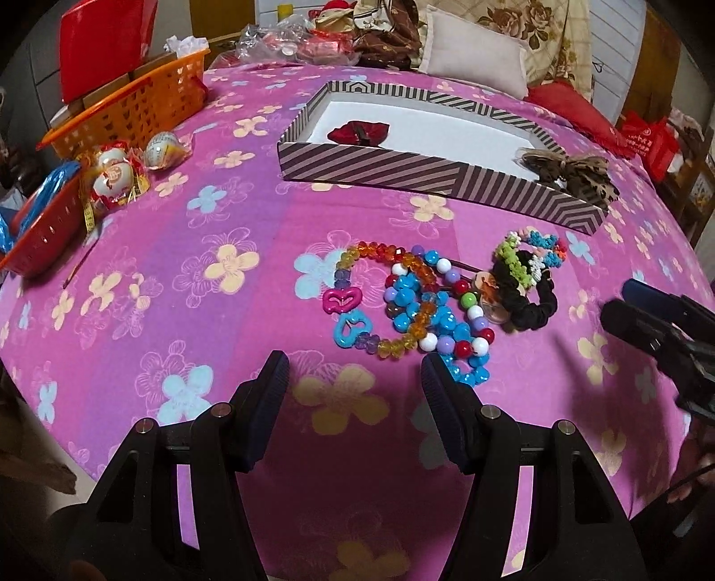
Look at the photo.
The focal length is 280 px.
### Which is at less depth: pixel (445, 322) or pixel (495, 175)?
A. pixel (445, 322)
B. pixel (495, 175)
A. pixel (445, 322)

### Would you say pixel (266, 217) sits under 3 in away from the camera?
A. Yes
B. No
B. No

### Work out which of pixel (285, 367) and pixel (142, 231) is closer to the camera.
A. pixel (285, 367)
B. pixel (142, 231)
A. pixel (285, 367)

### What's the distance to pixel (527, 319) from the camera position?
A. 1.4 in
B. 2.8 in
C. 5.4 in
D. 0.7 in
C. 5.4 in

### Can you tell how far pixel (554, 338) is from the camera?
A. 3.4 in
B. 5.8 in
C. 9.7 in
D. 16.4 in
B. 5.8 in

